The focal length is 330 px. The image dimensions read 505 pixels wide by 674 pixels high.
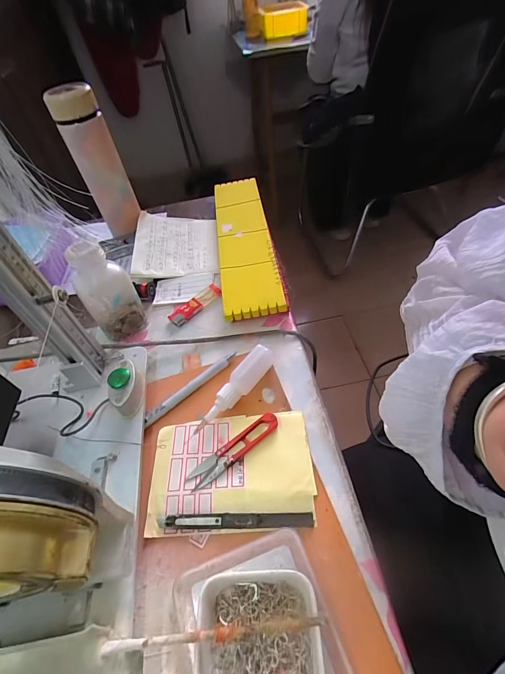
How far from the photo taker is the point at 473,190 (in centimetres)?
154.4

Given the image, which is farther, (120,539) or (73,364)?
(73,364)

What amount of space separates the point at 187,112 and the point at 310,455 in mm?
1581

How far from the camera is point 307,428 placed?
0.342 m

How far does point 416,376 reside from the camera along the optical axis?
22.3cm

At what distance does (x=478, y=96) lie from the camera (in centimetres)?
97.3

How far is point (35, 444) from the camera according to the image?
1.119ft

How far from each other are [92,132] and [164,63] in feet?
3.551

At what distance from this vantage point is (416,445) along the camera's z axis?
0.741 ft

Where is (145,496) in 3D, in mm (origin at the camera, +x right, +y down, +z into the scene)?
(-99, 148, 309)

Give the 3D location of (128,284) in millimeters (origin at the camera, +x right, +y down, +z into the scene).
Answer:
(-158, -67, 427)

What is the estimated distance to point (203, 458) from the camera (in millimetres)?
329

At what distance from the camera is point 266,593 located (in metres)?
0.242

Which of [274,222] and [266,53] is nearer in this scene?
[266,53]

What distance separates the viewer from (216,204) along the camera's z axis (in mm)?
584

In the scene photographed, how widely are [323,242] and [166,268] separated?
1094 mm

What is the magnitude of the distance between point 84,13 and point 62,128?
111.5 centimetres

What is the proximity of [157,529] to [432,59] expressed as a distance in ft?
3.704

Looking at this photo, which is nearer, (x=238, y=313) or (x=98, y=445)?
(x=98, y=445)

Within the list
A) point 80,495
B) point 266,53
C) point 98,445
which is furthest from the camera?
point 266,53

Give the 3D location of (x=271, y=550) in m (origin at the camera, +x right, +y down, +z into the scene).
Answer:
(0.016, 0.177, 0.276)

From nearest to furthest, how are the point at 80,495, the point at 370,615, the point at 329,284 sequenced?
the point at 80,495 → the point at 370,615 → the point at 329,284

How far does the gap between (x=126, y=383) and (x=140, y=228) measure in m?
0.313
